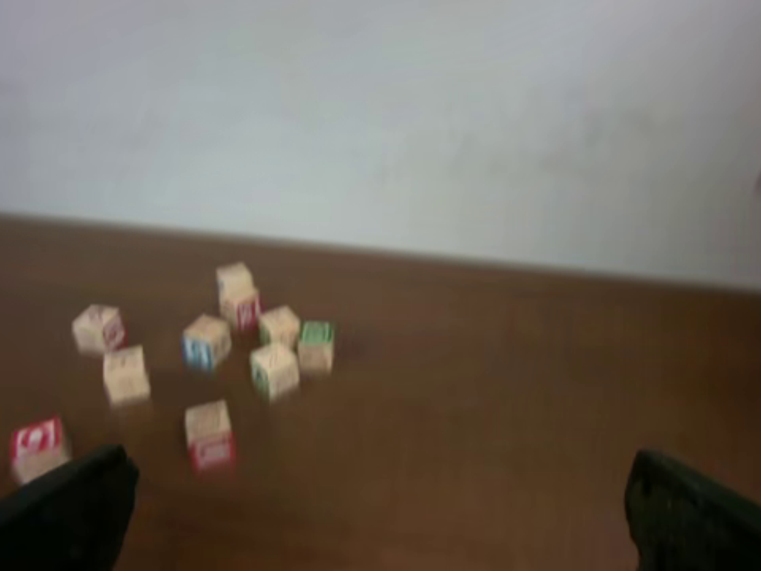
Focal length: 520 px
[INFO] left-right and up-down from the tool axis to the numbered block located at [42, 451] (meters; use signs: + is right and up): [-0.234, -0.182]
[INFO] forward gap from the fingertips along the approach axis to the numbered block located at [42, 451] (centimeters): 20.0
